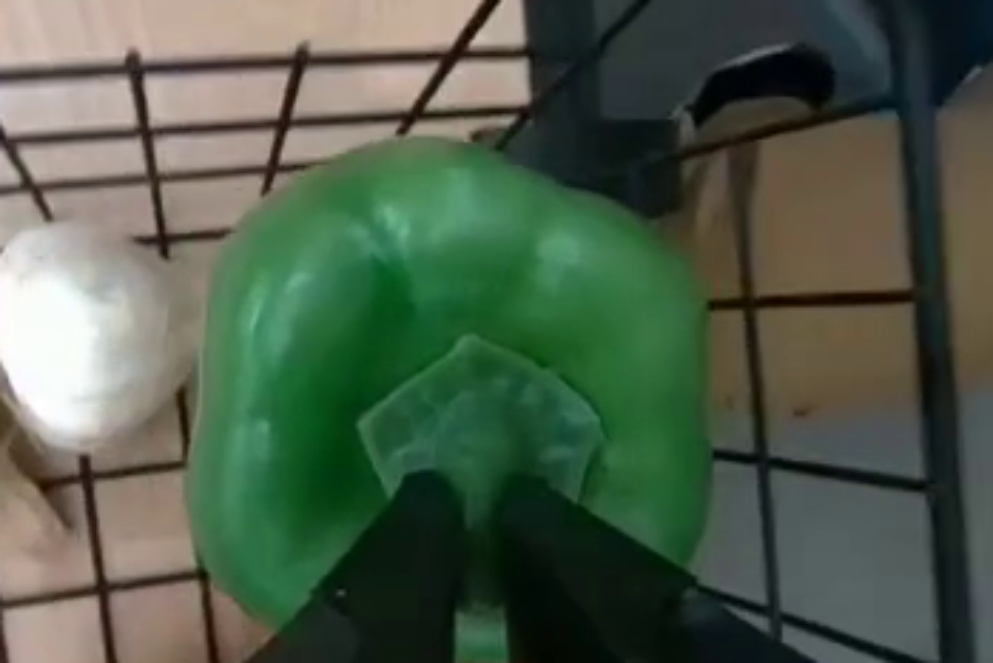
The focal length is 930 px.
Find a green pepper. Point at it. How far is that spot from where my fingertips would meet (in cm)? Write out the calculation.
Where the fingertips would meet: pixel (466, 529), depth ≈ 11.0 cm
Green pepper: pixel (450, 303), depth ≈ 11.6 cm
Ahead = object depth − fingertip depth = 11.6 − 11.0 = 0.6 cm
Right of the fingertips ≈ -0.1 cm
Down from the fingertips ≈ -2.7 cm
Total distance = √(ahead² + right² + down²) = √(0.6² + (-0.1)² + (-2.7)²) = 2.8 cm
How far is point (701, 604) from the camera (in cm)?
7.2
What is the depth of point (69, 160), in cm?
22.8
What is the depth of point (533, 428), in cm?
11.1
